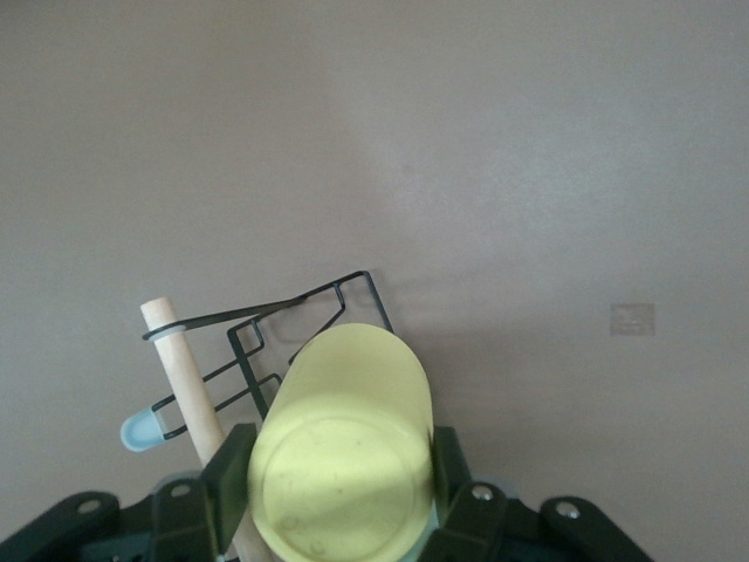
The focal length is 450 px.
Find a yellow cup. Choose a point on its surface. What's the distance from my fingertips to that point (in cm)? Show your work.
Where the fingertips would meet: at (347, 447), depth ~ 16.4 cm
Yellow cup: at (342, 461), depth ~ 13.1 cm
Forward = object depth - fingertip depth = 13.1 - 16.4 = -3.3 cm
Right of the fingertips ~ 0.1 cm
Down from the fingertips ~ -0.8 cm
Straight-line distance = sqrt(forward**2 + right**2 + down**2) = sqrt((-3.3)**2 + 0.1**2 + (-0.8)**2) = 3.4 cm
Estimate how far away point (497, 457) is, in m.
0.349
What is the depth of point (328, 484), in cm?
13.2
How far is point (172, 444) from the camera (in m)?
0.406
